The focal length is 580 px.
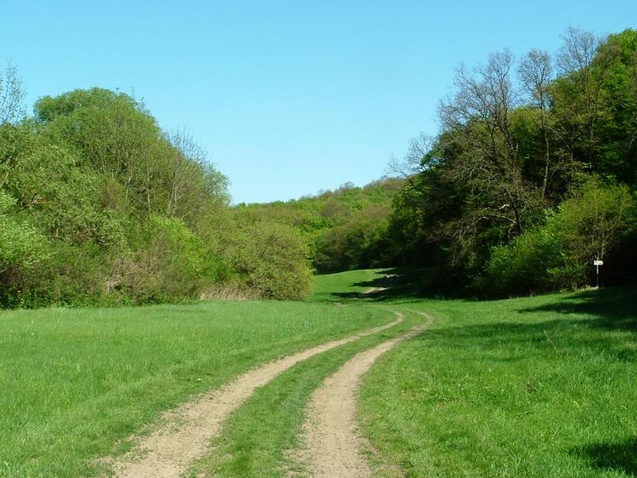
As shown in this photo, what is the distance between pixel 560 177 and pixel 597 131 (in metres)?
4.83

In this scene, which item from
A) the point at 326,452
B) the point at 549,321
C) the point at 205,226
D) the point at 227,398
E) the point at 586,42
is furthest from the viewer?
the point at 205,226

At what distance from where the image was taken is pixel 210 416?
9859 mm

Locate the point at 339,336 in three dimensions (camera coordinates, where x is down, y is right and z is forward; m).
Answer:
(3.68, 0.79, 21.95)

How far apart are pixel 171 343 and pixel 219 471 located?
11.2 m

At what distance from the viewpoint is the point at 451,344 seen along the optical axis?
1758 centimetres

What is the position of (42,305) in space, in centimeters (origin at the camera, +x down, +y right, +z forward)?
(385, -1598, 3356)

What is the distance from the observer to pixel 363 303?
190ft

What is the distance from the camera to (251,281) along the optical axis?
5791cm

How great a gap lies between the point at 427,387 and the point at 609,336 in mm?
6954

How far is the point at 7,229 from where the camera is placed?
28.5m

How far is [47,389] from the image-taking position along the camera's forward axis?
1090 cm

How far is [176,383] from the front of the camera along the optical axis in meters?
12.5

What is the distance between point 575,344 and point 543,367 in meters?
3.23

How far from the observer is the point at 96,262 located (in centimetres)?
3591

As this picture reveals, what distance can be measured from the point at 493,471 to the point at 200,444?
400 cm

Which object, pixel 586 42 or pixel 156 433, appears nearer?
pixel 156 433

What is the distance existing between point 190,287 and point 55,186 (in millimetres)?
11228

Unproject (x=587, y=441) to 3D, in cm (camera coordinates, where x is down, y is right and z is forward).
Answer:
(260, 346, 747)

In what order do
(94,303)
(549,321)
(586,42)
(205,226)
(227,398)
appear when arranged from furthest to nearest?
1. (205,226)
2. (586,42)
3. (94,303)
4. (549,321)
5. (227,398)

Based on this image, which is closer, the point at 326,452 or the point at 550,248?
the point at 326,452

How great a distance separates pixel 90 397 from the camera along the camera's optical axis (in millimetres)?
10742

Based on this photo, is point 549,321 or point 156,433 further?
point 549,321
